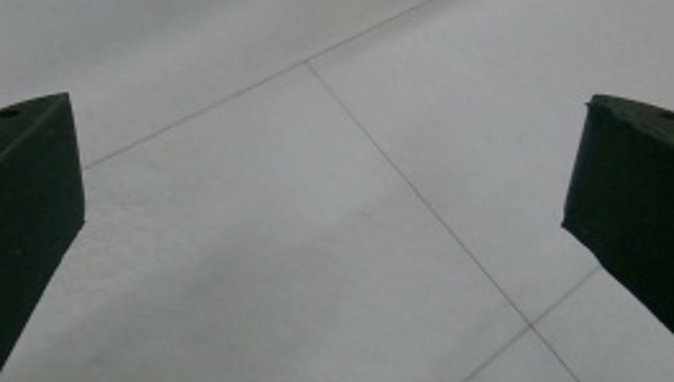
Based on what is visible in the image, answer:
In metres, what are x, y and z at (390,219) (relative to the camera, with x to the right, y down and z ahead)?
(0.013, 0.007, 0.142)

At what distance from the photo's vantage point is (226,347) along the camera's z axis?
0.12 metres

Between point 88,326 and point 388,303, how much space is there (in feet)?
0.22

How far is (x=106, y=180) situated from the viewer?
0.442 feet

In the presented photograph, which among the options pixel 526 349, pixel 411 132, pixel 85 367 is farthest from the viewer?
pixel 411 132

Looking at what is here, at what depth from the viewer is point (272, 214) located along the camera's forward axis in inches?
5.39

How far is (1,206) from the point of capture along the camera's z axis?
0.222ft

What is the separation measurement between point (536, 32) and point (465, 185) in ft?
0.22

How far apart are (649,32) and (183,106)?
15.3 centimetres

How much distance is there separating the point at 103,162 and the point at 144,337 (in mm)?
46

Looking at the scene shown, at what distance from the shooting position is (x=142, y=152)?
140mm

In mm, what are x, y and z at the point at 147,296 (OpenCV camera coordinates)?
(-43, 24, 123)

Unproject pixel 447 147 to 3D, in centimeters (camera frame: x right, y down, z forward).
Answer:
(3.0, -1.2, 15.5)

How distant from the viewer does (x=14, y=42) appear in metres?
0.15

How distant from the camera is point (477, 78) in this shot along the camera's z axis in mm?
168

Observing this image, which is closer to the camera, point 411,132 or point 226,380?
point 226,380

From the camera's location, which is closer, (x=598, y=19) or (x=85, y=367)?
(x=85, y=367)

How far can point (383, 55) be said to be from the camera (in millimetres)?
166

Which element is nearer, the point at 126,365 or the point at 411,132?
the point at 126,365

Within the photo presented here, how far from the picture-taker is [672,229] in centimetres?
7.8

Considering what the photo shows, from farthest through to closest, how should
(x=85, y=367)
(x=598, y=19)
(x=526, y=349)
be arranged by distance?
1. (x=598, y=19)
2. (x=526, y=349)
3. (x=85, y=367)

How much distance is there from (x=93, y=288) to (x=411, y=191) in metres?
0.08

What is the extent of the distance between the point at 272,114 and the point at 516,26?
0.09 meters
